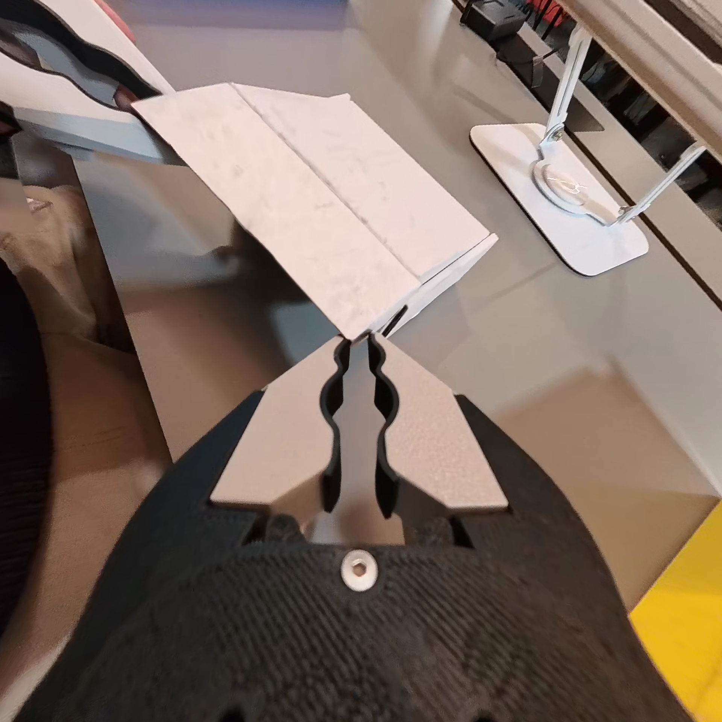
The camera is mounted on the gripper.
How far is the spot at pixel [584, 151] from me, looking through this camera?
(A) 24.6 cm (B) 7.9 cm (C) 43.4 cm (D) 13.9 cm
C
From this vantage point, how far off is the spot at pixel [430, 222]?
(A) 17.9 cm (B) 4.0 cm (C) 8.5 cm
A
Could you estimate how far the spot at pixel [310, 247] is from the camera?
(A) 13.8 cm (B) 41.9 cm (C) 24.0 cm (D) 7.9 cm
A
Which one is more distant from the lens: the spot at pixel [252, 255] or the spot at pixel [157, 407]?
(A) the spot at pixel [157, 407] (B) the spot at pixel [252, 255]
B
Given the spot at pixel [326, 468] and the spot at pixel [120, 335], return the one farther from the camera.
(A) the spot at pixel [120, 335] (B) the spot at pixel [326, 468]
A
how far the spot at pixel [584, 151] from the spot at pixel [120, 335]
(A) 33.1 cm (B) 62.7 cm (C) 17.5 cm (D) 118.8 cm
B
